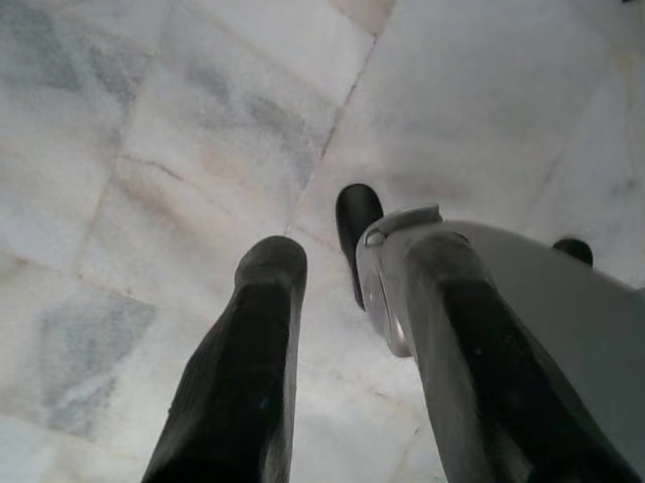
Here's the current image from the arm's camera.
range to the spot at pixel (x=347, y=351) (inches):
23.8
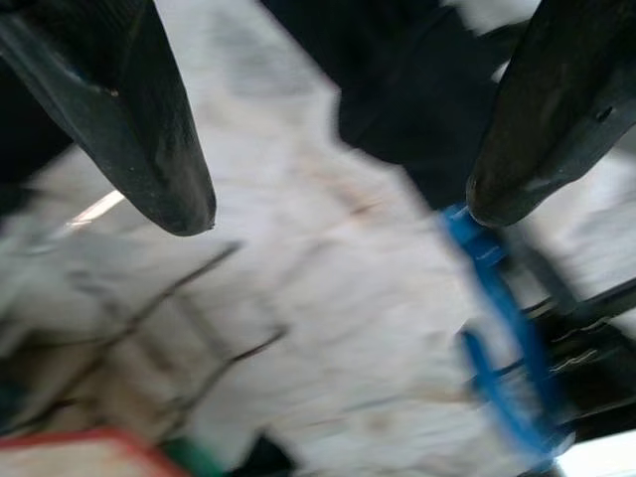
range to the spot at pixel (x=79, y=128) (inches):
2.4
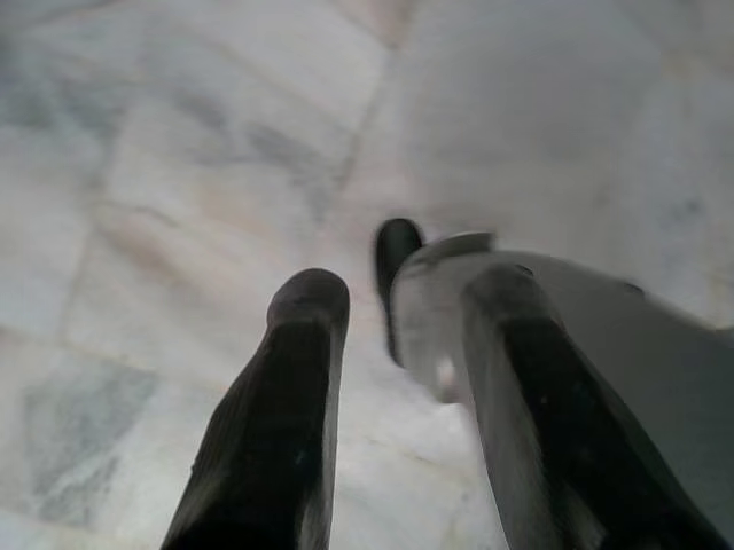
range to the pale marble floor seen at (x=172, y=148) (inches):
21.9
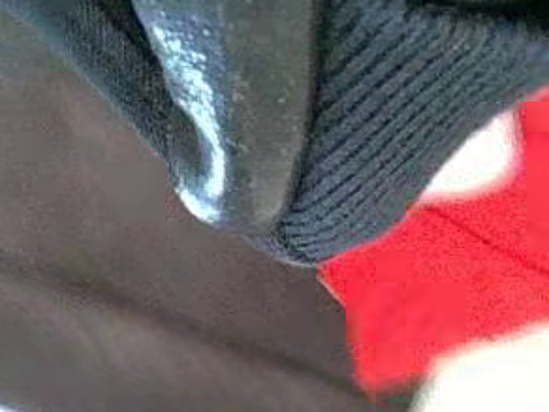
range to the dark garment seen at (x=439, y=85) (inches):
2.5
